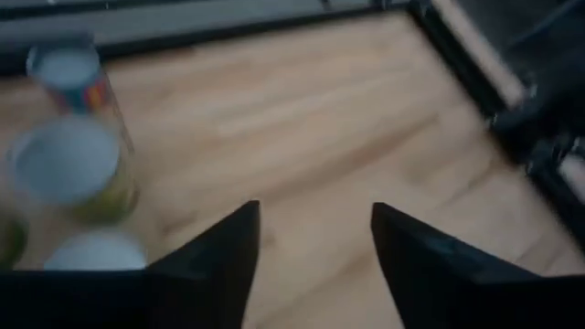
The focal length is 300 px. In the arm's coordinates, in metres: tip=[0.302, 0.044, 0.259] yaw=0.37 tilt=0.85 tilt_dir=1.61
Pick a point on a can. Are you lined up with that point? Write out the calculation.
Can: pixel (68, 165)
Spot straight below the gripper: (222, 279)
Error right in the image ~ -0.132 m
Error up in the image ~ 0.061 m
Image right, in the arm's axes = (cos(yaw), sin(yaw)) = (cos(0.37), sin(0.37)) = (0.932, 0.362)
Image up, in the arm's axes = (-sin(yaw), cos(yaw)) = (-0.362, 0.932)
Move = error right * image right + error up * image up = -0.132 * (0.932, 0.362) + 0.061 * (-0.362, 0.932) = (-0.145, 0.009) m
New position = tip + move = (0.302, 0.044) + (-0.145, 0.009) = (0.157, 0.053) m
Distance to move = sqrt((-0.145)**2 + 0.009**2) = 0.145 m
Lined up (within 0.02 m)? 0.145 >= 0.02, so no
